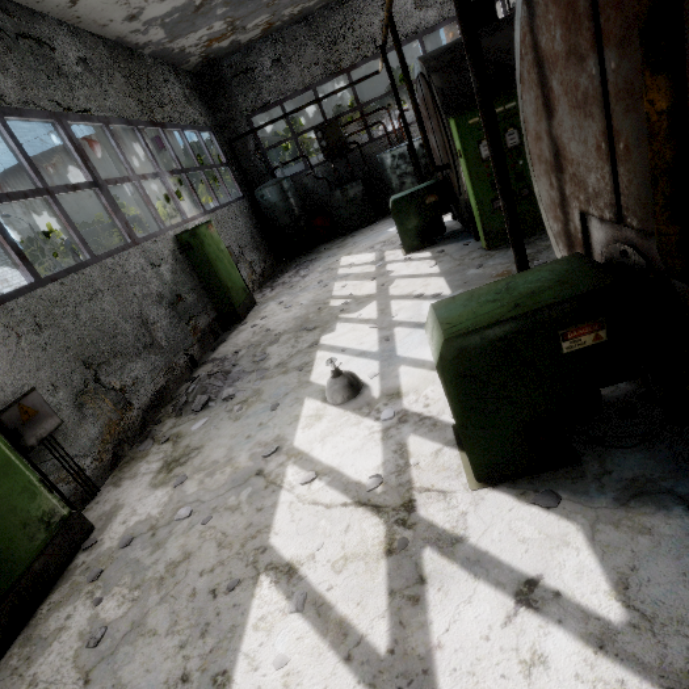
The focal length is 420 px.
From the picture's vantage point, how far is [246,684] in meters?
2.67

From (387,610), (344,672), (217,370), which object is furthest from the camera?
(217,370)

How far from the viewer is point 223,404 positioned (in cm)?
667

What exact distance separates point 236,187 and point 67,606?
14197 millimetres

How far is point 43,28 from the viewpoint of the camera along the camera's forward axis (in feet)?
26.5

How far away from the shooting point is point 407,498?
348cm

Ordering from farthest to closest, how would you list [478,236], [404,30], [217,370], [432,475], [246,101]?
[246,101] > [404,30] > [478,236] > [217,370] > [432,475]

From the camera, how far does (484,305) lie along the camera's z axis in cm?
302

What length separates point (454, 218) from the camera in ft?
37.6

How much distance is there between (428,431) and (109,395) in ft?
16.5

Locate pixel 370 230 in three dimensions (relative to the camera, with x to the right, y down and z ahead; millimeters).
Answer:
(950, -4007, 14848)

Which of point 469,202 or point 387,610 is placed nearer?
point 387,610

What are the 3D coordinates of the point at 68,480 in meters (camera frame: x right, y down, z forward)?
(-3.50, 1.74, 5.44)

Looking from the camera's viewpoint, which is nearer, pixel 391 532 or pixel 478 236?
pixel 391 532

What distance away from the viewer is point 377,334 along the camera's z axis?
265 inches

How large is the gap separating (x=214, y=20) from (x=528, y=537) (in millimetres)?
14138

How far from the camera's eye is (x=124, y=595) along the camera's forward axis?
12.6 feet

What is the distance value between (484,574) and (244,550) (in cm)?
210

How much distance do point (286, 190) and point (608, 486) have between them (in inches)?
578

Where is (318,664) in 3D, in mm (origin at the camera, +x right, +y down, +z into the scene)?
(-160, 2000, 2590)

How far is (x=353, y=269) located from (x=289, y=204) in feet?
19.6

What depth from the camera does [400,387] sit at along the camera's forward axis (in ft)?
16.5

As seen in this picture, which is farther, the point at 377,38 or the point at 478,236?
the point at 377,38
